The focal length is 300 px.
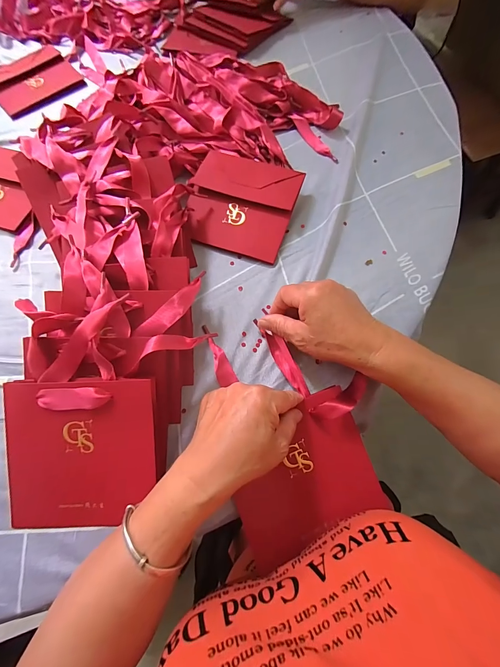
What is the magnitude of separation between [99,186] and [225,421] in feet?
1.030

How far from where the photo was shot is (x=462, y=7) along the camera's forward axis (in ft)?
3.351

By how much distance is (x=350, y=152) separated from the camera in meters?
0.443

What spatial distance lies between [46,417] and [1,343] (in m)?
0.150

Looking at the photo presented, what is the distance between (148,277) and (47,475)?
0.697 feet

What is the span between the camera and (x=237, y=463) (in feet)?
0.735

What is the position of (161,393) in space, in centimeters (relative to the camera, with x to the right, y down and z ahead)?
(-8.6, 5.9, 29.1)

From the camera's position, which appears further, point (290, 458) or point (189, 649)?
point (290, 458)

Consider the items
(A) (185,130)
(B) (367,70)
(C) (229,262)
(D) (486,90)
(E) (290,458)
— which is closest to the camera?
(E) (290,458)

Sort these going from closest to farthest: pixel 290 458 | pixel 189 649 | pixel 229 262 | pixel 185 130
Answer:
pixel 189 649, pixel 290 458, pixel 229 262, pixel 185 130

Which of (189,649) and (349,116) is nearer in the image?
(189,649)

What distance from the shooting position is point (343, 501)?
0.957 feet

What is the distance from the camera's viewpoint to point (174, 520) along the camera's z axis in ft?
0.693

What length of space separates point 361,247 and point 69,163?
0.379 metres

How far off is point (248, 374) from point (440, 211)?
14.00 inches

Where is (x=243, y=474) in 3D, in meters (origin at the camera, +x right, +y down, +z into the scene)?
(-0.005, 0.107, 0.226)

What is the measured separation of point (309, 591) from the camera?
21.8 cm

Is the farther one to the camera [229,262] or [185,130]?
[185,130]

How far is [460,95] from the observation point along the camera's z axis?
1123 millimetres

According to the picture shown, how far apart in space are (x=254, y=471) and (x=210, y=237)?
28.9cm

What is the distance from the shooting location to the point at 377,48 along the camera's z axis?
55.1cm

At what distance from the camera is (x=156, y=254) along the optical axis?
0.319 m

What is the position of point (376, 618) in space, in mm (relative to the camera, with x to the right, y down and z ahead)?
(81, 182, 190)
